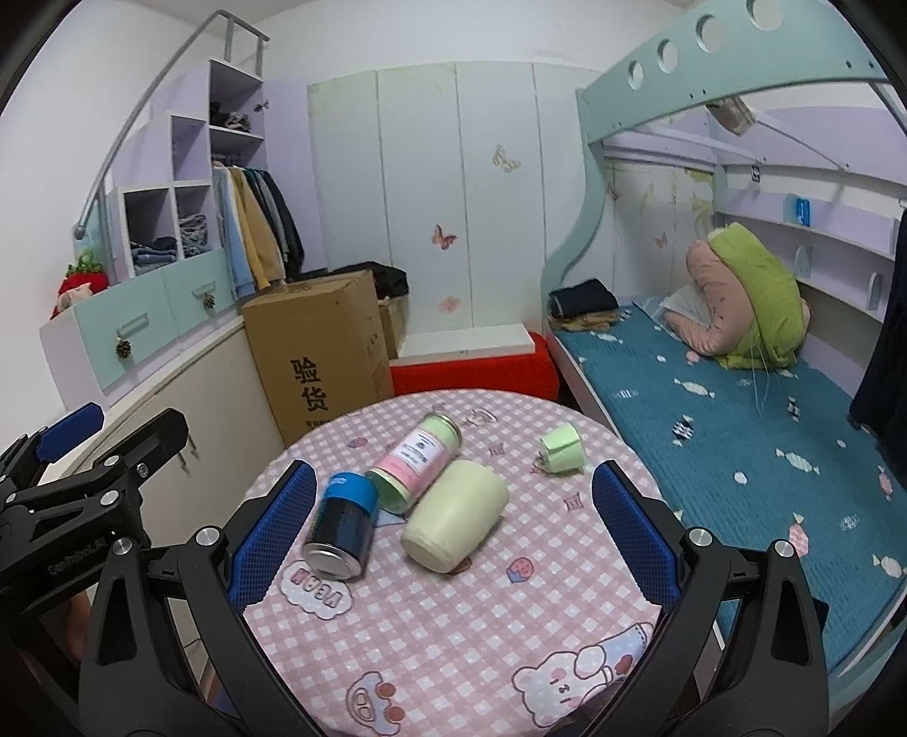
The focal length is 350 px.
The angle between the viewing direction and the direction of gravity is 65 degrees.
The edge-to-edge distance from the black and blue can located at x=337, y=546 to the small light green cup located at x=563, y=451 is 0.205 m.
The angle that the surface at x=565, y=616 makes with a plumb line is 90 degrees.
